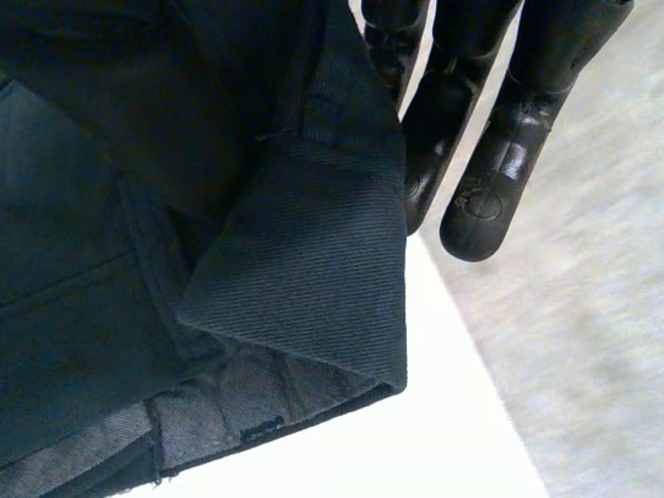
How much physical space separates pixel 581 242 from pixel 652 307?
0.11m

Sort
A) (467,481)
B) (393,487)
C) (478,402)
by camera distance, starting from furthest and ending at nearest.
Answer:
1. (478,402)
2. (467,481)
3. (393,487)

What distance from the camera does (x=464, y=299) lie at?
71.3cm

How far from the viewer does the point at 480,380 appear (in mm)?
679

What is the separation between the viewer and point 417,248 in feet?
2.36

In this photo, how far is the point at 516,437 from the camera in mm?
686

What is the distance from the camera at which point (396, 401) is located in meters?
0.49

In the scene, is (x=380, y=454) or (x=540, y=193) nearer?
(x=380, y=454)

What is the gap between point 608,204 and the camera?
600 millimetres

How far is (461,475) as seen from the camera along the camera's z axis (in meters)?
0.53

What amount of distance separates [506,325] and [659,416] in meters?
0.20

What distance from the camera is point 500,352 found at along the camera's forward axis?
692 millimetres

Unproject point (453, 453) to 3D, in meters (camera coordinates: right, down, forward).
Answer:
(0.135, 0.226, 0.536)

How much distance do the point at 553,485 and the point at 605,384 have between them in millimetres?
166

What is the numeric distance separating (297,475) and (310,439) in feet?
0.10

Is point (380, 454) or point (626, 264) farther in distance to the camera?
point (626, 264)

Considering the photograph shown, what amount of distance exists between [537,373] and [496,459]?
13.3 centimetres

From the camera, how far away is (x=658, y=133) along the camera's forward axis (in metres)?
0.56

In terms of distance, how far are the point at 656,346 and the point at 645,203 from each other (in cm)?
17.4

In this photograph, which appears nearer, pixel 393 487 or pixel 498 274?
pixel 393 487

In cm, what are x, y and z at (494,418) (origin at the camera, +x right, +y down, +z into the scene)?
(21.9, 23.0, 65.5)

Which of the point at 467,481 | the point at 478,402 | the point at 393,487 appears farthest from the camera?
the point at 478,402

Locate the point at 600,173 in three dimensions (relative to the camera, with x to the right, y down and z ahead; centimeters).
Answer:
(33.4, -9.4, 60.1)
